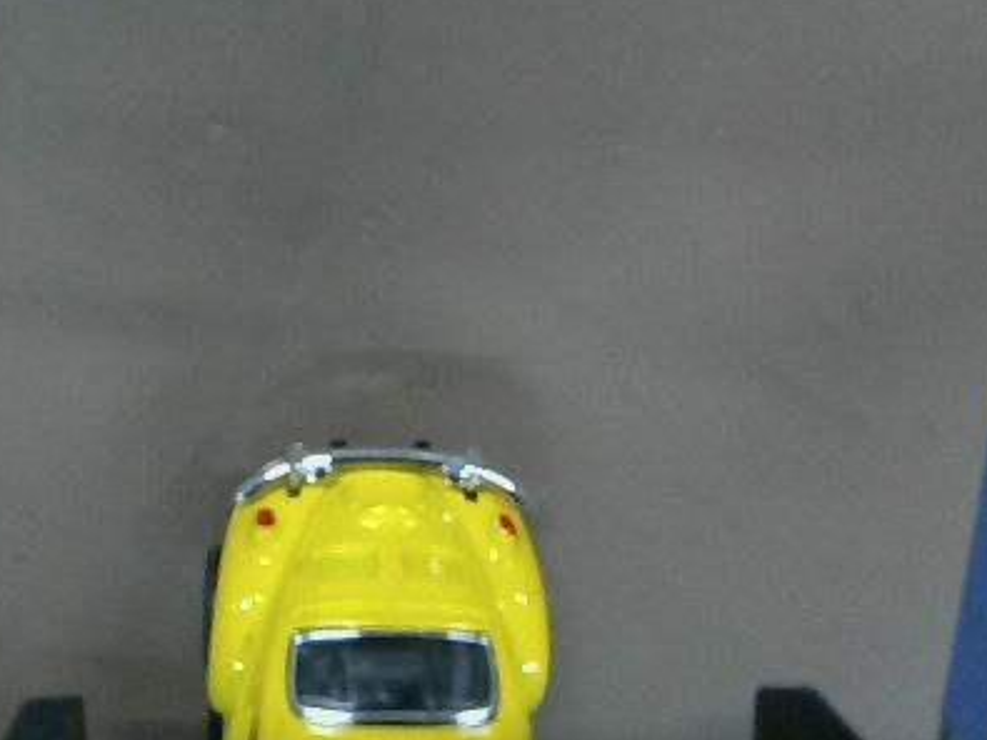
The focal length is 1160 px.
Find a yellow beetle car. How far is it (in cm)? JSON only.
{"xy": [376, 586], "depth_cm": 14.5}
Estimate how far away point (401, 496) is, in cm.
15.4
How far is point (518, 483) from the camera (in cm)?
17.6
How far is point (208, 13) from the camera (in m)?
0.163
